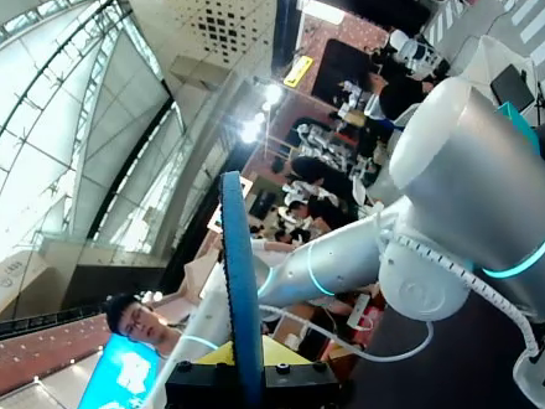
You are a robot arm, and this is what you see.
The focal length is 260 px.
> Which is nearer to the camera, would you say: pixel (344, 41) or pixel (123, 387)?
Pixel (123, 387)
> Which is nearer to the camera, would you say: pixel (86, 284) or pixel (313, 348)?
Pixel (313, 348)
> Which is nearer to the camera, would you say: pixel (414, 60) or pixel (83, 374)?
Pixel (83, 374)
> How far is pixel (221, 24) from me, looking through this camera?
471 cm
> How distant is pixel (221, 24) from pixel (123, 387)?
628 cm
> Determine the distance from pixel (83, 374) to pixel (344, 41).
809 cm
